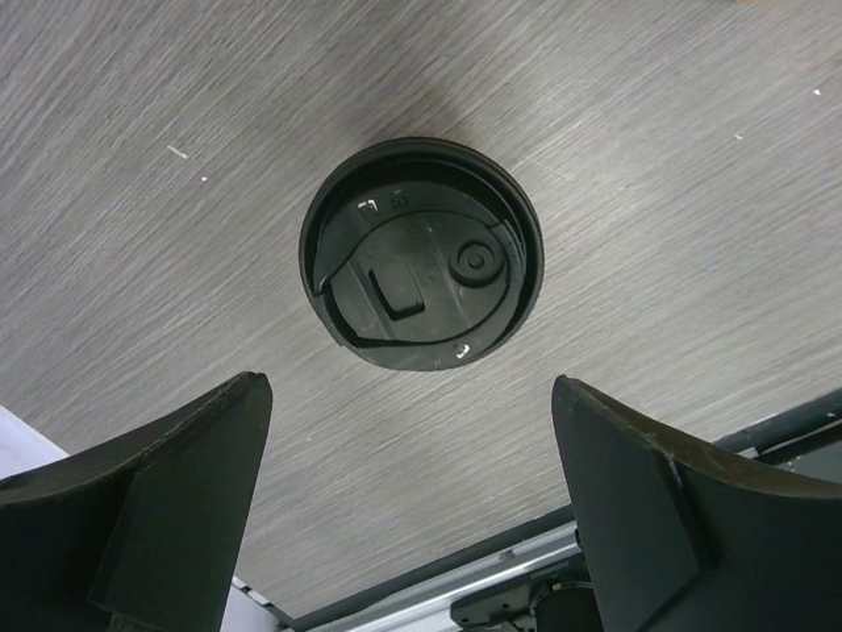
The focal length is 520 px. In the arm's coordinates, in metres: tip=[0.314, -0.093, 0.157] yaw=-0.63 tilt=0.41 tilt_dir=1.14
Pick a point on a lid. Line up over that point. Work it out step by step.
Lid: at (422, 250)
Going straight down, the gripper lands at: (421, 320)
Offset right in the image ≈ 0.001 m
Offset up in the image ≈ 0.026 m
Image right, in the arm's axes = (cos(yaw), sin(yaw)) = (cos(-0.63), sin(-0.63)) = (0.808, -0.589)
Image up, in the arm's axes = (-sin(yaw), cos(yaw)) = (0.589, 0.808)
Move = offset right · image right + offset up · image up = 0.001 · (0.808, -0.589) + 0.026 · (0.589, 0.808) = (0.016, 0.020) m
Goal = tip + move = (0.314, -0.093) + (0.016, 0.020) = (0.330, -0.073) m
Length of the move = √(0.016² + 0.020²) = 0.026 m
Lined up before the move (within 0.02 m)? 0.026 ≥ 0.02, so no
